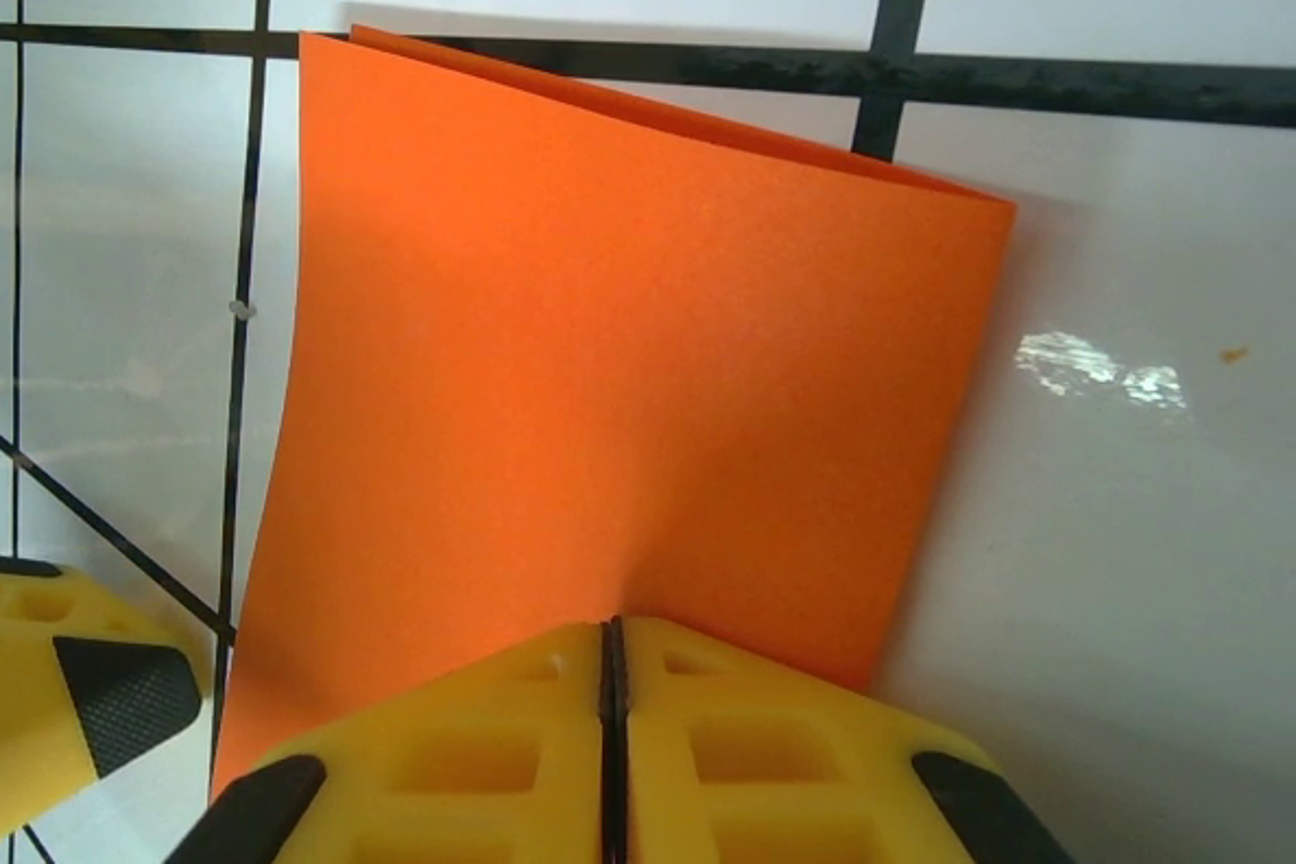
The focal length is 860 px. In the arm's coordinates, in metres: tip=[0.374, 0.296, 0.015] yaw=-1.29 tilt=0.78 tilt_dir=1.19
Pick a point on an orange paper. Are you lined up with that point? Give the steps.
Orange paper: pixel (633, 352)
Spot straight below the gripper: (631, 660)
Gap right in the image ≈ 0.004 m
Gap up in the image ≈ 0.034 m
Image right, in the arm's axes = (cos(yaw), sin(yaw)) = (cos(-1.29), sin(-1.29)) = (0.277, -0.961)
Image up, in the arm's axes = (-sin(yaw), cos(yaw)) = (0.961, 0.277)
Move = gap right × image right + gap up × image up = 0.004 × (0.277, -0.961) + 0.034 × (0.961, 0.277) = (0.034, 0.006) m
Goal = tip + move = (0.374, 0.296) + (0.034, 0.006) = (0.408, 0.302) m
Distance to move = √(0.034² + 0.006²) = 0.035 m
Lined up (within 0.02 m)? 0.035 ≥ 0.02, so no
